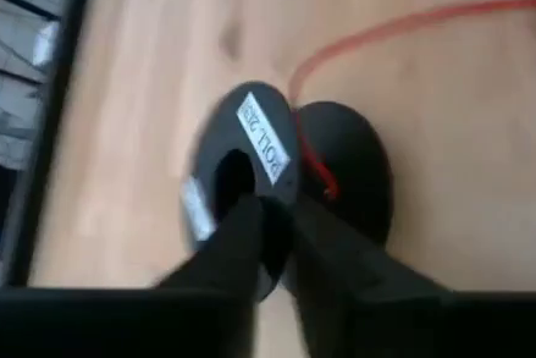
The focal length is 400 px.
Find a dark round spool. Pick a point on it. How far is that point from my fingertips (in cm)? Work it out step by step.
Where the fingertips would meet: pixel (277, 211), depth ≈ 11.0 cm
Dark round spool: pixel (231, 175), depth ≈ 12.2 cm
Ahead = object depth - fingertip depth = 12.2 - 11.0 = 1.2 cm
Right of the fingertips ≈ -1.3 cm
Down from the fingertips ≈ -0.9 cm
Straight-line distance = √(ahead² + right² + down²) = √(1.2² + (-1.3)² + (-0.9)²) = 2.0 cm
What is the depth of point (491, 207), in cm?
10.2
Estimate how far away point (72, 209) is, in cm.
29.3
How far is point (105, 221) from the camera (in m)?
0.250
